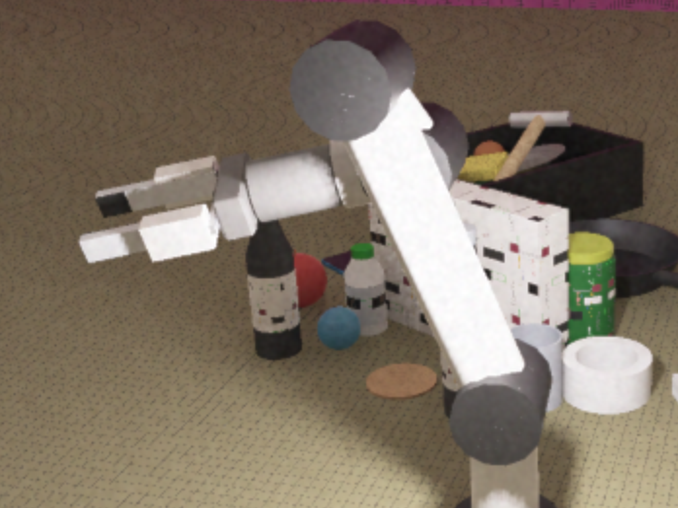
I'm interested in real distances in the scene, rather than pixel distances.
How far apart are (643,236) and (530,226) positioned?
47.9 centimetres

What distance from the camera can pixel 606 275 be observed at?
1.387 m

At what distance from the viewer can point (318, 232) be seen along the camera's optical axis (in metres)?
1.911

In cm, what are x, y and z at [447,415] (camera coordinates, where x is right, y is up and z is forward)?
(12.6, -18.9, 130.2)

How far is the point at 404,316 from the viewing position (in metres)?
1.539

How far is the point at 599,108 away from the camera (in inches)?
101.14

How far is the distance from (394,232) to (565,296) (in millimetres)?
493

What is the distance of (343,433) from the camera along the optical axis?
1292 millimetres

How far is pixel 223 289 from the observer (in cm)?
171.4

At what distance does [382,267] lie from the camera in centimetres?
154.3

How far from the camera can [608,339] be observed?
4.415ft

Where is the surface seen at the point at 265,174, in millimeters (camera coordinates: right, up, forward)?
(-62, 70, 1000)
